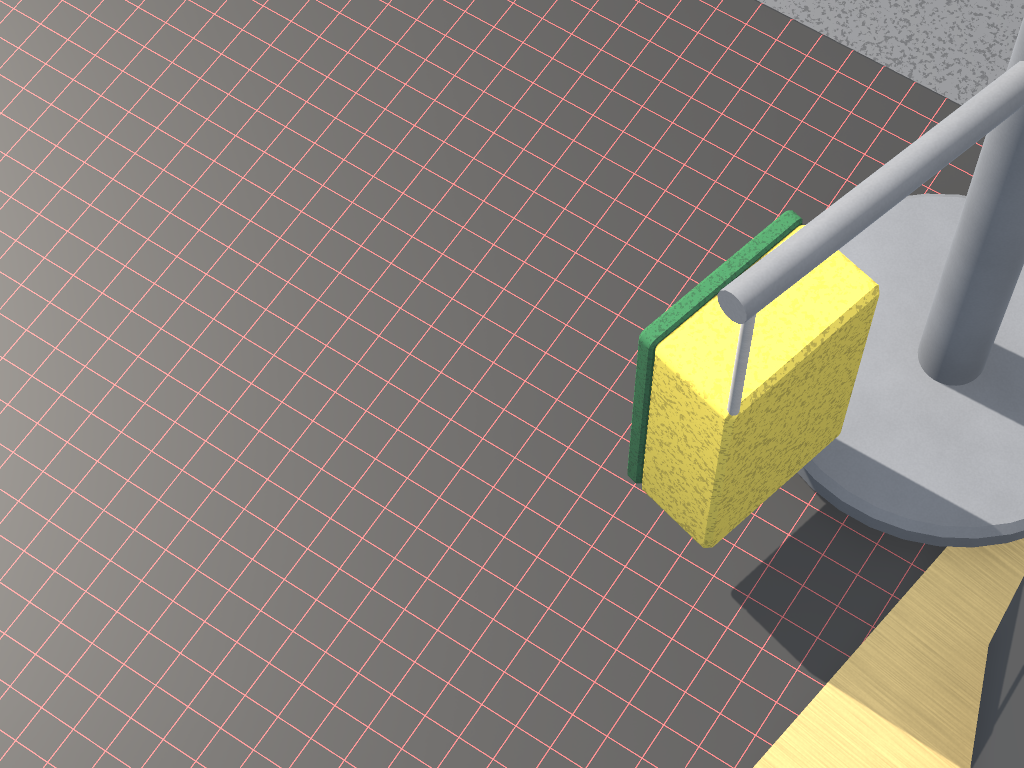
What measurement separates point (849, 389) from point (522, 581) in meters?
0.137

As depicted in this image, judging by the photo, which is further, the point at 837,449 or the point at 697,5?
the point at 697,5

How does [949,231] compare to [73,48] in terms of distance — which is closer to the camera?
[949,231]

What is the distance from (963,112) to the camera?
609 millimetres

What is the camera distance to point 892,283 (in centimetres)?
80.6

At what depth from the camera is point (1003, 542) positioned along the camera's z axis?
2.526 ft

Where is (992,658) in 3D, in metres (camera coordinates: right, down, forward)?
(0.160, 0.091, 0.739)

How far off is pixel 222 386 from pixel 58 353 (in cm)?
6.3

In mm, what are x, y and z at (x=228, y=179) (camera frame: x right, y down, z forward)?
(-108, -78, 849)

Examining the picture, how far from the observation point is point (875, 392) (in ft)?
2.579

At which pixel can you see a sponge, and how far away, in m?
(778, 396), 0.660 m

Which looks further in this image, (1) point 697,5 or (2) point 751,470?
(1) point 697,5

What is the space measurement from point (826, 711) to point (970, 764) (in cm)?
5.0

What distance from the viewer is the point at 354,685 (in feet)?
2.481

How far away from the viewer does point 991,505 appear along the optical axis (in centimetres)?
76.6

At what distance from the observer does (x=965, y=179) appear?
844 millimetres

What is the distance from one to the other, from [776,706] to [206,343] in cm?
24.6

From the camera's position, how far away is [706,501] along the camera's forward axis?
698mm
